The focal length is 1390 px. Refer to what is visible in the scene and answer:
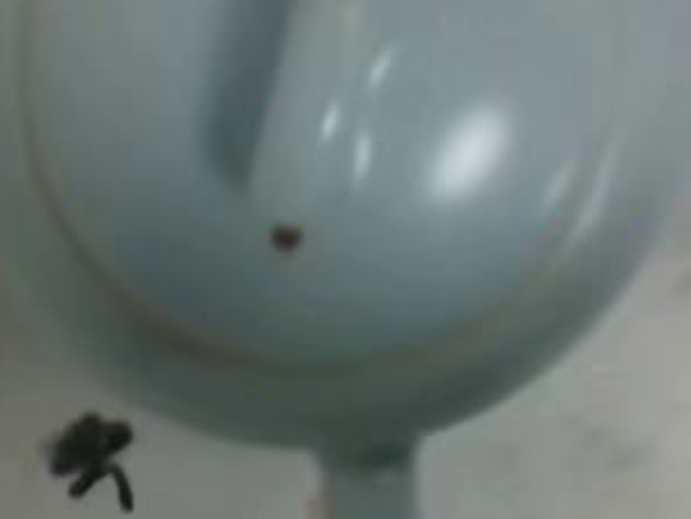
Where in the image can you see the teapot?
[322,97]

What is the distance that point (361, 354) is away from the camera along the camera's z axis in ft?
0.623

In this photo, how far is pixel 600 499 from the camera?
20.1cm

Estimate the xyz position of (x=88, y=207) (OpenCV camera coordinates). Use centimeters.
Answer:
(-3.4, -0.7, 18.4)

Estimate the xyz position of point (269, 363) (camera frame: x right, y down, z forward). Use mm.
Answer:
(-10, 14, 190)

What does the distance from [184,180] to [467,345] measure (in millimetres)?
45

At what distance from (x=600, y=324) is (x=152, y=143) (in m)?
0.066

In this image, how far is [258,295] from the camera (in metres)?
0.186

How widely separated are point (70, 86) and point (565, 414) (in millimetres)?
82

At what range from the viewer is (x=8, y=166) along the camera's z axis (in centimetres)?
18.4

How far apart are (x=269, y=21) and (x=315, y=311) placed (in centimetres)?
3.8

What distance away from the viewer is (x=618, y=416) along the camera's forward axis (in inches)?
7.80

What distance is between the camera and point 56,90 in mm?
180

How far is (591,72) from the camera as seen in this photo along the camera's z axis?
18.3 cm

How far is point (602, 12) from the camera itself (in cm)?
18.2
